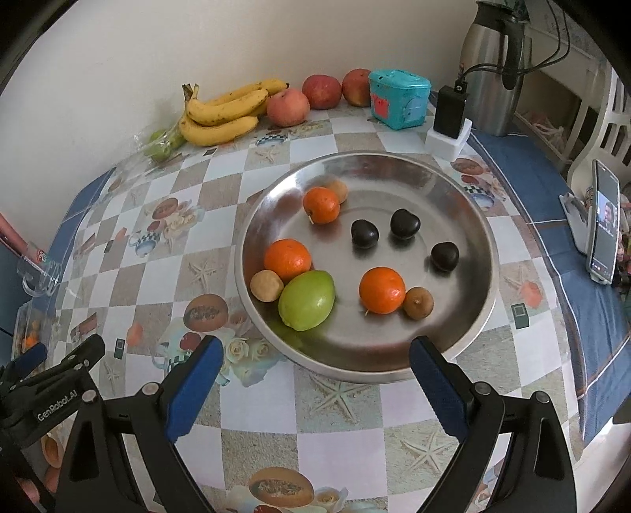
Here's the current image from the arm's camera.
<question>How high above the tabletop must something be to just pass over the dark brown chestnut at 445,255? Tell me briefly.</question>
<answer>It reaches 19 millimeters.</answer>
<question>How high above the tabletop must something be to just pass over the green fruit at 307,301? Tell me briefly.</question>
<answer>Its top is 33 millimeters up.</answer>
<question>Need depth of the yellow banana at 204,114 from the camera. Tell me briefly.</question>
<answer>About 325 millimeters from the camera.</answer>
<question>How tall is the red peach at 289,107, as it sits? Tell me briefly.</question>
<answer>Its top is 57 millimeters up.</answer>
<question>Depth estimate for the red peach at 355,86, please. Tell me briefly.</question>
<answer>327 millimeters.</answer>
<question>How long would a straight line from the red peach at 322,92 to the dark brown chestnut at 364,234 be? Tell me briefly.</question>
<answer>It's about 307 millimeters.</answer>
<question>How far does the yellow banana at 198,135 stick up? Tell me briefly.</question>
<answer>It stands 53 millimeters high.</answer>
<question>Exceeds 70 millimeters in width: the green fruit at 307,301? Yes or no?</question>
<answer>no</answer>
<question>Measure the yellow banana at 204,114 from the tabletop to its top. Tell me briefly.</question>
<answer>Its top is 80 millimeters up.</answer>
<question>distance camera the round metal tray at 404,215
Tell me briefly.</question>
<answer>That's 206 millimeters.</answer>
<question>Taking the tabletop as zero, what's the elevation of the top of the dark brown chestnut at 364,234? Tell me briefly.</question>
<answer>It reaches 20 millimeters.</answer>
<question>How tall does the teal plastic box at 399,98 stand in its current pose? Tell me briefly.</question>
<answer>It's 85 millimeters tall.</answer>
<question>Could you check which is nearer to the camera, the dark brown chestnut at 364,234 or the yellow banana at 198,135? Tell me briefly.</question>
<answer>The dark brown chestnut is closer to the camera.</answer>
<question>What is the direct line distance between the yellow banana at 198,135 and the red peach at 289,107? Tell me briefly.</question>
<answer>Looks like 172 millimeters.</answer>
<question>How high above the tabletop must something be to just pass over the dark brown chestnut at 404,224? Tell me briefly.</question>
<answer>It reaches 23 millimeters.</answer>
